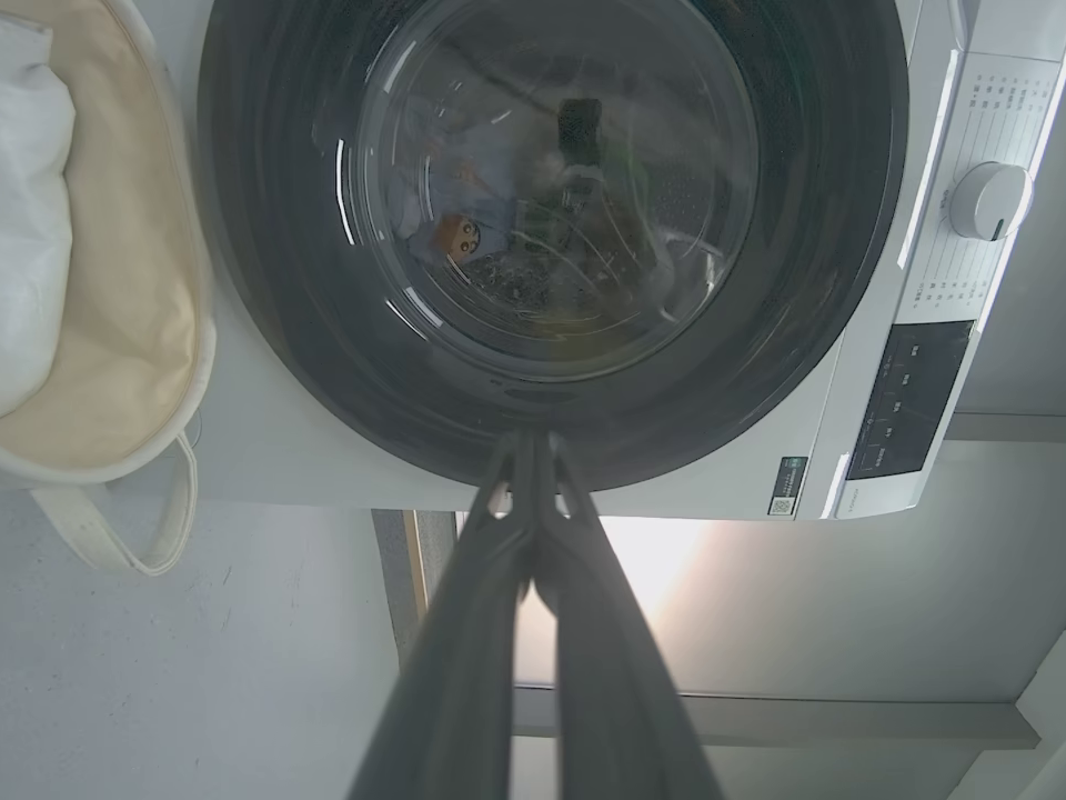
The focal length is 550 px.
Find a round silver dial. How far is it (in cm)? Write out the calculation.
Location: (988, 199)
Edges: (983, 238), (998, 162)
Size in the image = sqrt((998 - 983)^2 + (238 - 162)^2) = 77 px
Physical size: about 6.3 cm
Depth = focal length * physical size / size in the image = 550 * 6.3 / 77 = 45.0 cm
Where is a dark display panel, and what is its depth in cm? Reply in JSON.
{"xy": [904, 393], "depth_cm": 48.7}
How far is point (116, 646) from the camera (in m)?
0.620
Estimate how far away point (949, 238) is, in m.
0.441
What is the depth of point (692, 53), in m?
0.394
